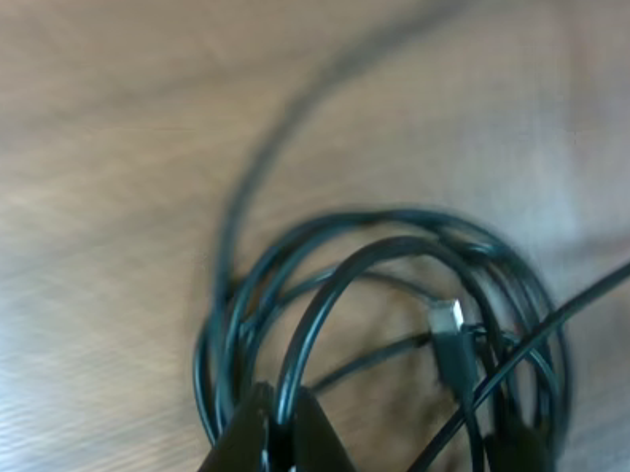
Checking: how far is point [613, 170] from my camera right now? ~20.8 cm
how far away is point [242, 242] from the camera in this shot ~17.0 cm
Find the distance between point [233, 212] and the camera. ~17.1 cm
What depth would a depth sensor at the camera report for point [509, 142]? ~20.1 cm
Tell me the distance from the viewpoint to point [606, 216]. ~20.3 cm
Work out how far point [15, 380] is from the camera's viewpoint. ~14.6 cm
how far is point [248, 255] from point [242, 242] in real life ~0.5 cm
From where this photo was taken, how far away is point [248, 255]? ~16.9 cm
